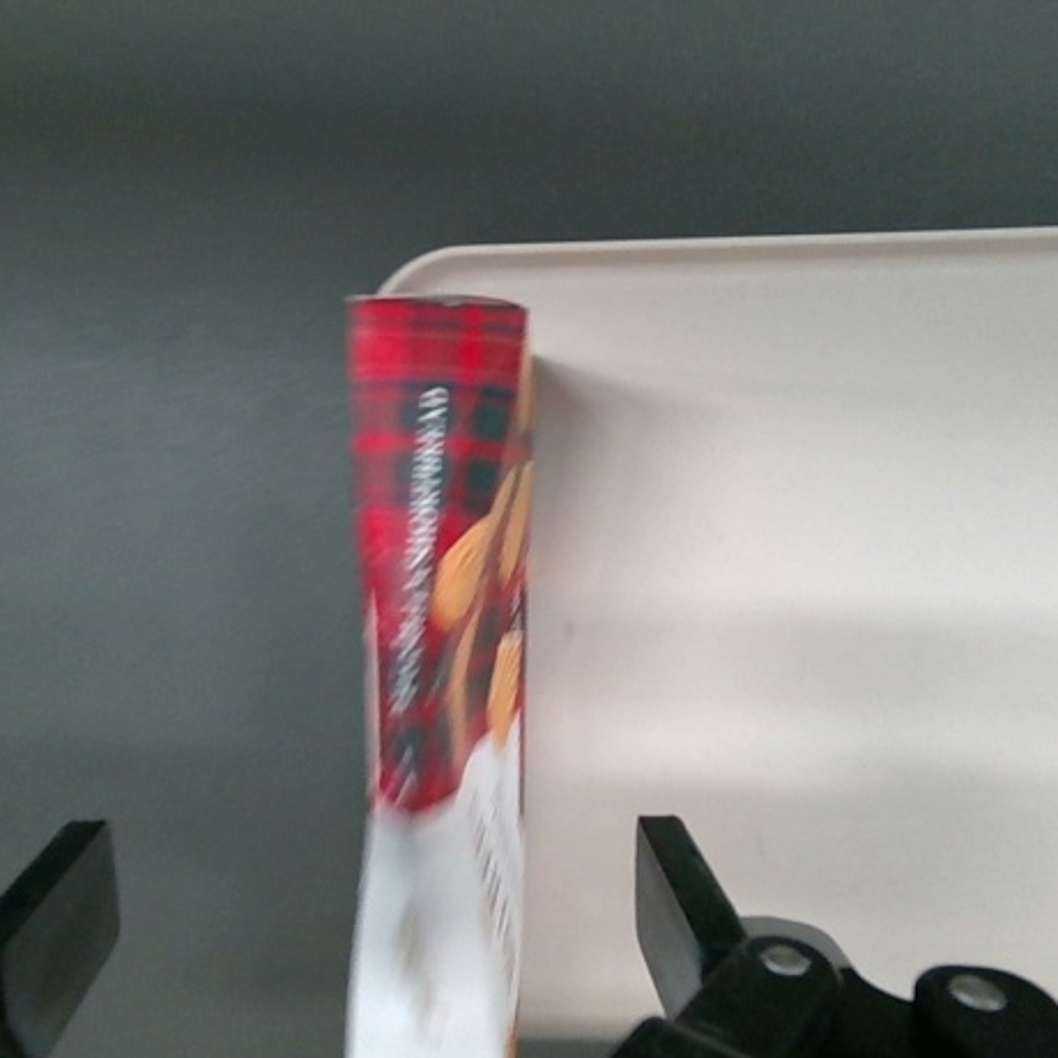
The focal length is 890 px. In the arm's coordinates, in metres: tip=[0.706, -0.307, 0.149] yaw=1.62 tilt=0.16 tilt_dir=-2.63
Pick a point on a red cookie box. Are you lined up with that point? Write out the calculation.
Red cookie box: at (438, 665)
Going straight down, the gripper lands at: (394, 762)
Offset right in the image ≈ 0.010 m
Offset up in the image ≈ 0.023 m
Image right, in the arm's axes = (cos(yaw), sin(yaw)) = (cos(1.62), sin(1.62)) = (-0.049, 0.999)
Image up, in the arm's axes = (-sin(yaw), cos(yaw)) = (-0.999, -0.049)
Move = offset right × image right + offset up × image up = 0.010 × (-0.049, 0.999) + 0.023 × (-0.999, -0.049) = (-0.023, 0.009) m
Target = tip + move = (0.706, -0.307) + (-0.023, 0.009) = (0.683, -0.298) m
Distance to move = √((-0.023)² + 0.009²) = 0.025 m
Lined up (within 0.02 m)? 0.025 ≥ 0.02, so no
